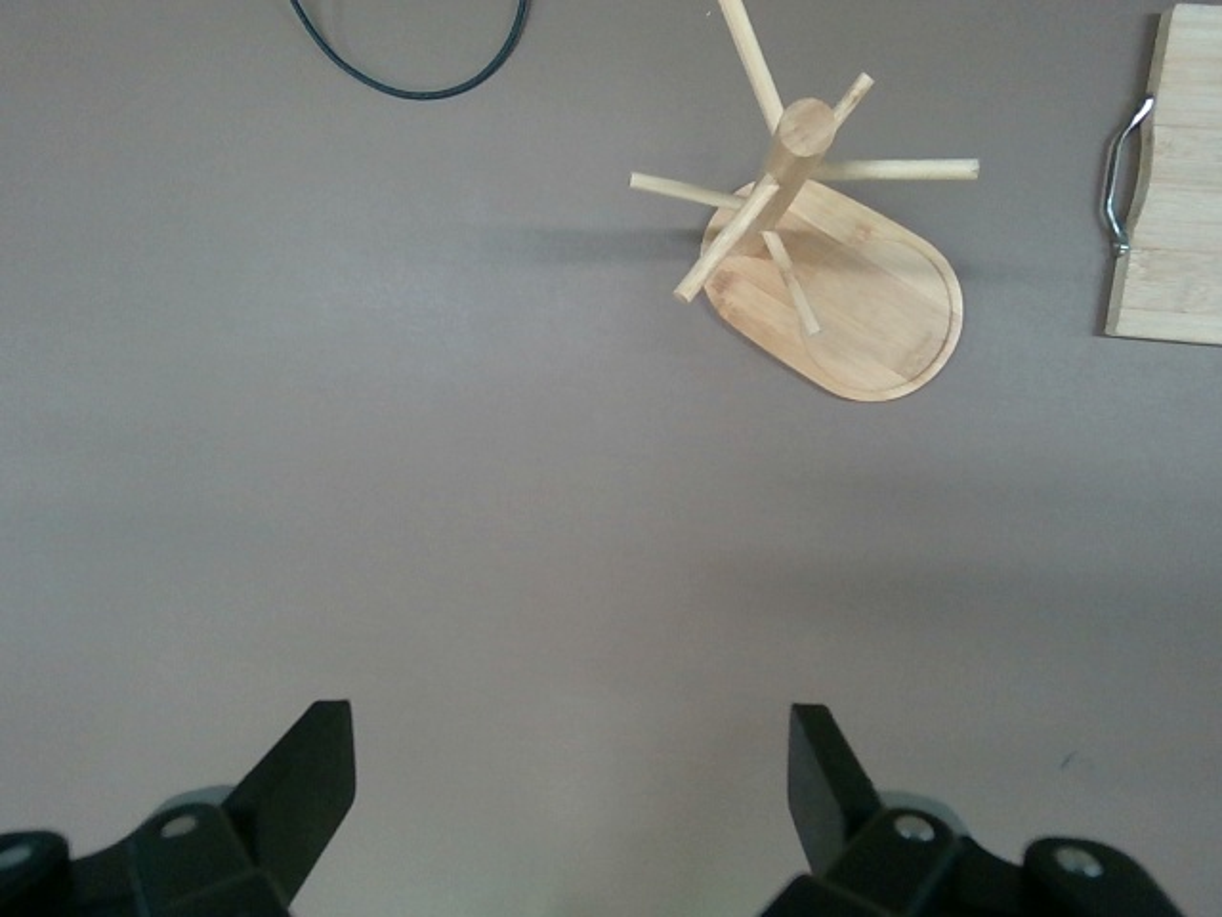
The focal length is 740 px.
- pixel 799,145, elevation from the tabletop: 29 cm.
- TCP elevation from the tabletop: 47 cm.
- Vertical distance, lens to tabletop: 63 cm.
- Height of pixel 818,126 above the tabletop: 29 cm.
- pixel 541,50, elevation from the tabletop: 0 cm.
